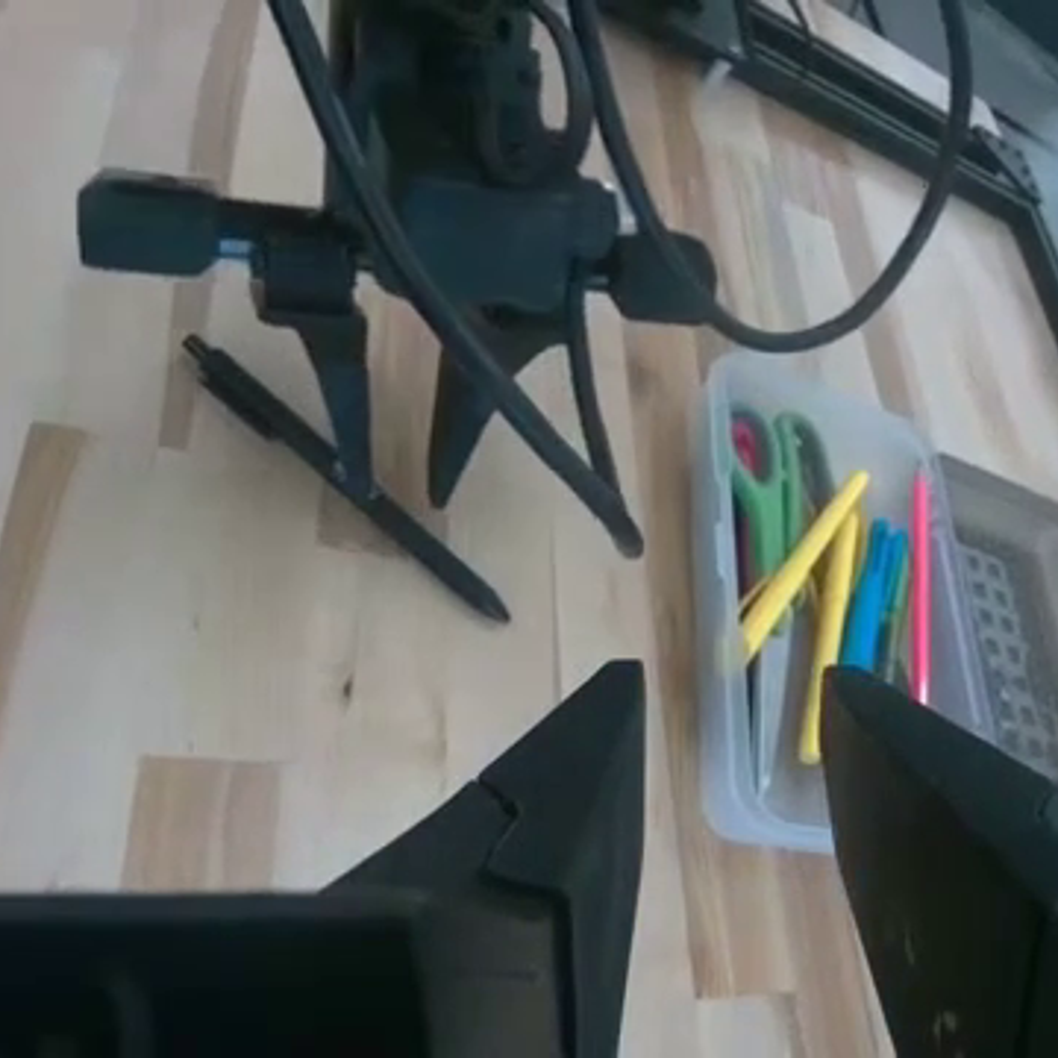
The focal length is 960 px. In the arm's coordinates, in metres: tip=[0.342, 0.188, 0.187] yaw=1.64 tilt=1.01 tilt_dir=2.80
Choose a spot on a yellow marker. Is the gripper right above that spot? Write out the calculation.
Yellow marker: pixel (850, 527)
Going straight down, the gripper lands at: (282, 925)
Gap right in the picture ≈ 0.215 m
Gap up in the picture ≈ 0.187 m
Picture right, in the arm's axes = (cos(yaw), sin(yaw)) = (cos(1.64), sin(1.64)) = (-0.069, 0.998)
Picture up, in the arm's axes = (-sin(yaw), cos(yaw)) = (-0.998, -0.069)
Move = gap right × picture right + gap up × picture up = 0.215 × (-0.069, 0.998) + 0.187 × (-0.998, -0.069) = (-0.201, 0.202) m
Target = tip + move = (0.342, 0.188) + (-0.201, 0.202) = (0.141, 0.390) m
Distance to move = √((-0.201)² + 0.202²) = 0.285 m
Lined up (within 0.02 m)? 0.285 ≥ 0.02, so no
